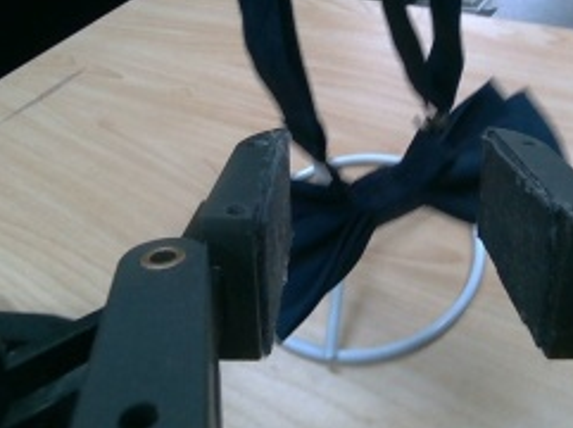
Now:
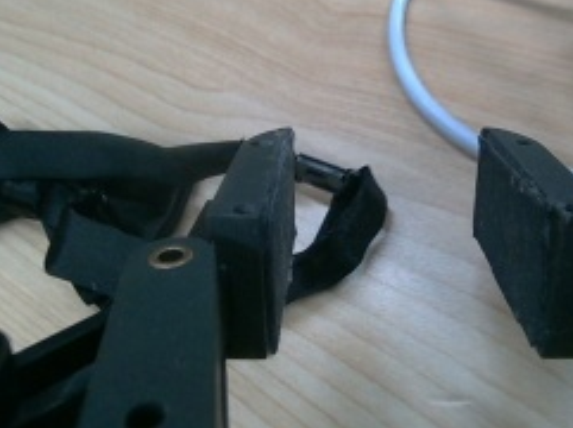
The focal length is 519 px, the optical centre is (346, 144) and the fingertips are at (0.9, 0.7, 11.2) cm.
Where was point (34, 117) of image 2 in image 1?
[7, 293]
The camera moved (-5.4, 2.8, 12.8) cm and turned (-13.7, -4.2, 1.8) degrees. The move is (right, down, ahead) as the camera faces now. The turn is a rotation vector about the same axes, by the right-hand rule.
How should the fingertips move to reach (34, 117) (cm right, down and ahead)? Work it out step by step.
Same point in image 1: (7, 293)
Lens distortion: small
With the camera's turn undone = (7, 293) rotated by (13.7, 4.2, -1.8) degrees = (73, 171)
Shift in y = 171 − 117 = 54 px
Pixels from centre = 171 − 144 = 27 px
Depth = (focal length × move down − pixels from centre × move ahead) / shift = (519 × 2.8 − 27 × 12.8) / 54 = (1453.2 − 345.6) / 54 = 1107.6 / 54 = 20.5 cm
Right of the camera = (x − centre x) × depth / focal length = (34 − 346) × 20.5 / 519 = -12.3 cm
Down from the camera = (y − centre y) × depth / focal length = (117 − 144) × 20.5 / 519 = -1.1 cm
From the fingertips = (right, down, depth) − fingertips = (-12.3, -1.1, 20.5) − (0.9, 0.7, 11.2) = (-13.2, -1.8, 9.3) cm
Would the fingertips close on that exact spot? no
